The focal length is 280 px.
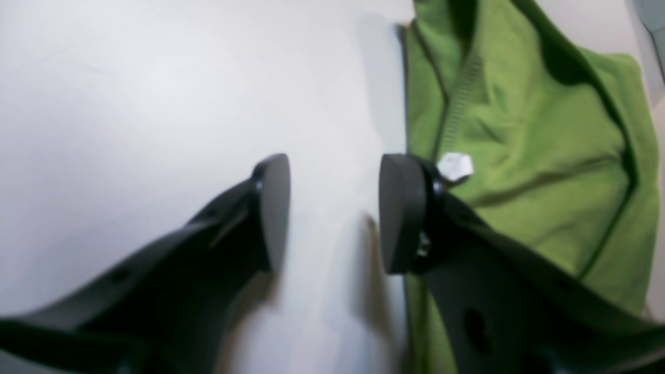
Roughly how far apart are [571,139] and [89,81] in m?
0.245

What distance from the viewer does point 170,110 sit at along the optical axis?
0.117 m

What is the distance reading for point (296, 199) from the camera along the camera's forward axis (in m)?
0.131

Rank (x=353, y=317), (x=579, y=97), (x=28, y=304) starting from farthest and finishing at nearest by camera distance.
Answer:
(x=579, y=97), (x=353, y=317), (x=28, y=304)

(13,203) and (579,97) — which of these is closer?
(13,203)

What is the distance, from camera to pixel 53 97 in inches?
4.02

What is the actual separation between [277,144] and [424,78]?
0.283 ft

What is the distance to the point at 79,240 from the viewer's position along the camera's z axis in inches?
3.85

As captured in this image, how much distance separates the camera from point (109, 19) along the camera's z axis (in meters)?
0.113

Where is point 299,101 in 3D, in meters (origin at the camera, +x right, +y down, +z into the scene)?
(-0.019, -0.044, 0.140)

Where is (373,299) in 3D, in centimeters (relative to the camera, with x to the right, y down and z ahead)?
(1.7, 5.3, 13.5)

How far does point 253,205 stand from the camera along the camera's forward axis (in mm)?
83

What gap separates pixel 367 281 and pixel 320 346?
0.115 feet

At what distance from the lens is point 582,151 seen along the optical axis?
16.9cm

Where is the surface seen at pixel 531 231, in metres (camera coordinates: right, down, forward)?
(0.109, 0.023, 0.158)

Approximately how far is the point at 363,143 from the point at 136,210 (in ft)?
0.346

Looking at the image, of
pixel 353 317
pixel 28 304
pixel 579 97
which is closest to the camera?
pixel 28 304

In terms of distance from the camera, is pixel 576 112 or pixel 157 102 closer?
pixel 157 102

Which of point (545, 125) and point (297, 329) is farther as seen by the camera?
point (545, 125)

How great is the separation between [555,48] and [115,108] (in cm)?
24.0

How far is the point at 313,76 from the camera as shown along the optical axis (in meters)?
0.146

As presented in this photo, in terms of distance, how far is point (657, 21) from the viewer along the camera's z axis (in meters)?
0.309

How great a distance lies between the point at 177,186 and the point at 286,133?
0.170 ft
